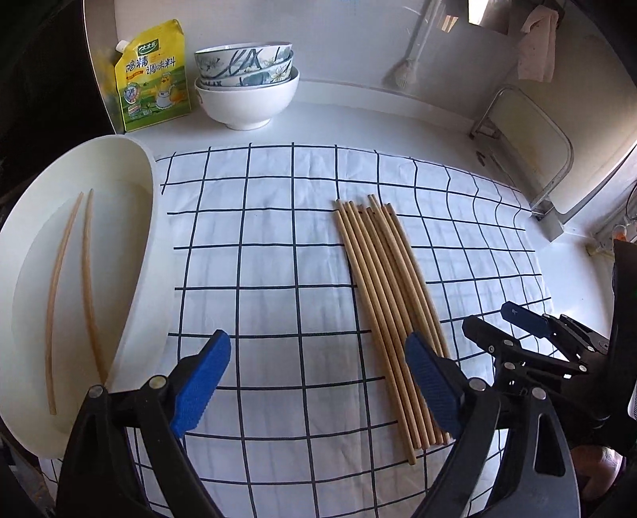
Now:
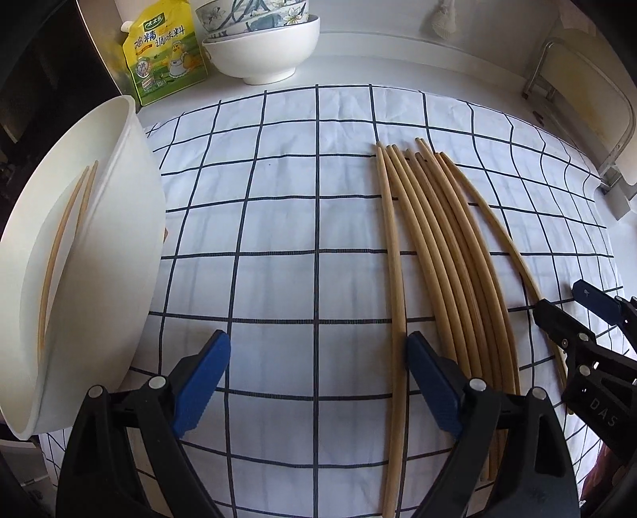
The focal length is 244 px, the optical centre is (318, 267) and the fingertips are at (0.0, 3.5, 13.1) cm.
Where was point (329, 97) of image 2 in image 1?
[301, 156]
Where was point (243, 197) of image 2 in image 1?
[237, 242]
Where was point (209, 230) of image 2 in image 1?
[211, 268]
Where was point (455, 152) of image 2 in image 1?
[399, 204]
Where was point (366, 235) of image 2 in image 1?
[330, 274]
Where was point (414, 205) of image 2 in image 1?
[364, 250]
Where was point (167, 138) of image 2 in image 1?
[161, 176]
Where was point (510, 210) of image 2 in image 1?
[439, 248]
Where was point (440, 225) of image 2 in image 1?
[383, 264]
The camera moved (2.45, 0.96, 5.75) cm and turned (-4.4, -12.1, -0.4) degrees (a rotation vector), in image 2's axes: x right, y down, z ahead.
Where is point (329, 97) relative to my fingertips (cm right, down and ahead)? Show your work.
Same point in image 1: (301, 156)
Lens distortion: too large to triangulate
Depth ≈ 17.4 cm
Right of the camera ≈ 0.9 cm
Down from the camera ≈ -14.7 cm
From the fingertips = (right, down, depth) - fingertips = (0.9, -14.7, 17.4) - (0.0, 3.5, 13.1) = (0.9, -18.2, 4.3) cm
If I closed now, would that point be between the fingertips? no
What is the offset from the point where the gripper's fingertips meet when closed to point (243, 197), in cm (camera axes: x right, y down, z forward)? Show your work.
Same point in image 1: (237, 242)
Lens distortion: small
Corrected for the turn = (237, 242) rotated by (4.4, 12.1, 0.4) degrees = (291, 224)
Parallax in x = 291 - 243 = 48 px
Pixels from centre = 291 - 318 = -27 px
Depth = (focal length × move right - pixels from centre × move ahead) / parallax = (244 × 2.45 - (-27) × 5.75) / 48 = (597.8 - (-155.25)) / 48 = 753.05 / 48 = 15.7 cm
Right of the camera ≈ -5.1 cm
Down from the camera ≈ -4.8 cm
From the fingertips = (right, down, depth) - fingertips = (-5.1, -4.8, 15.7) - (0.0, 3.5, 13.1) = (-5.1, -8.3, 2.6) cm
If I closed now, would that point be between the fingertips? no
